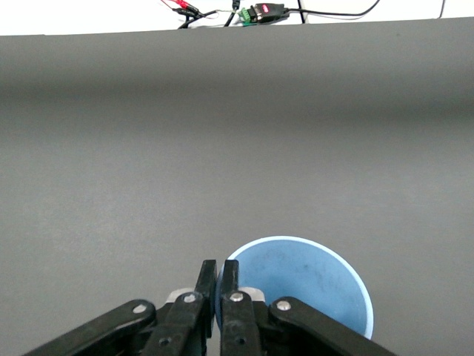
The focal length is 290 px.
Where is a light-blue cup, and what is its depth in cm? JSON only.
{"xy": [285, 266], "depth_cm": 17.9}
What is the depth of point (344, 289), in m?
0.158
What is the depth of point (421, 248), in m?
0.365
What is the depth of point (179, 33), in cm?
47.7
